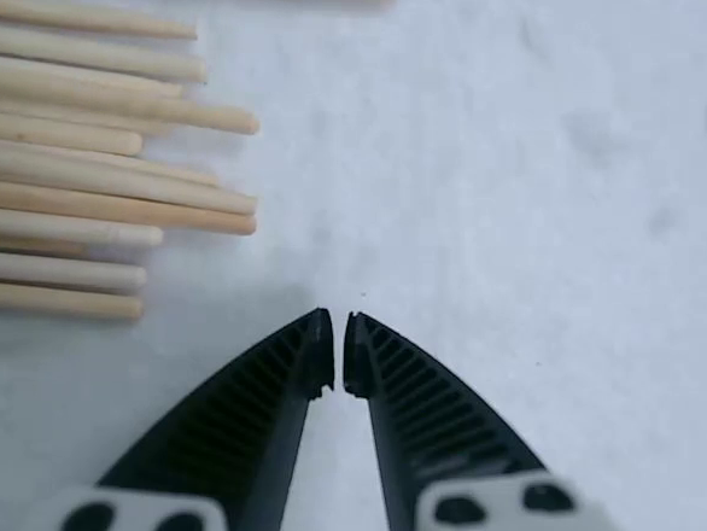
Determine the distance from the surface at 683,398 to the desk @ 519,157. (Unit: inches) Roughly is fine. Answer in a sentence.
In the real scene, the surface at 683,398 and the desk @ 519,157 are separated by 4 inches, point to point.
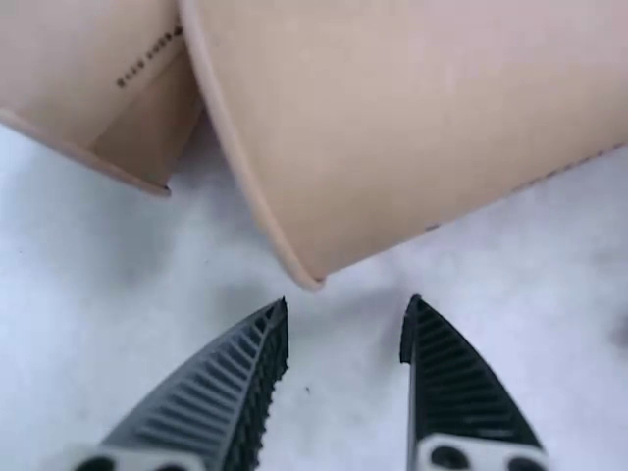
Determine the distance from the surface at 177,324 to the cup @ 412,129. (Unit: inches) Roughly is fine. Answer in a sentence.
In the real scene, the surface at 177,324 and the cup @ 412,129 are separated by 4 inches, point to point.
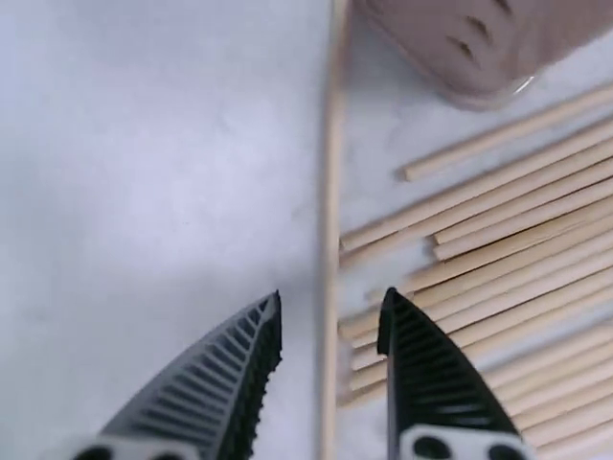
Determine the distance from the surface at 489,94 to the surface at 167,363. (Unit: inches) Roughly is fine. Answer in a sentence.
In the real scene, the surface at 489,94 and the surface at 167,363 are separated by 6 inches, point to point.
